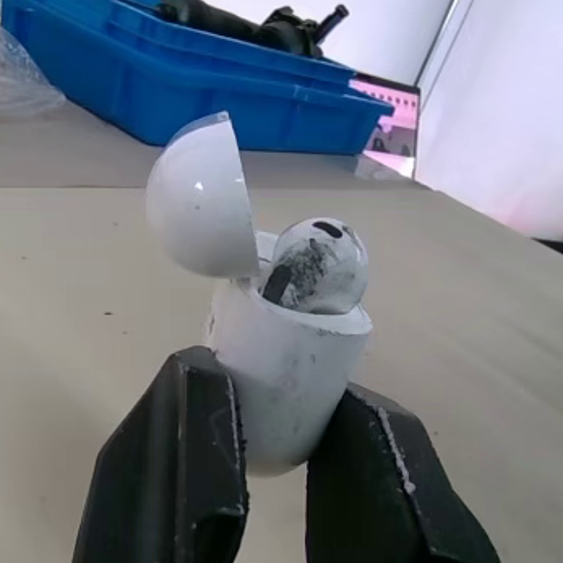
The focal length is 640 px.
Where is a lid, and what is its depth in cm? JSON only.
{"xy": [200, 211], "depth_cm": 7.5}
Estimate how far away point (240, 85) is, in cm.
48.7
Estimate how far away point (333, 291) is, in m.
0.082
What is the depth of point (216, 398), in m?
0.073
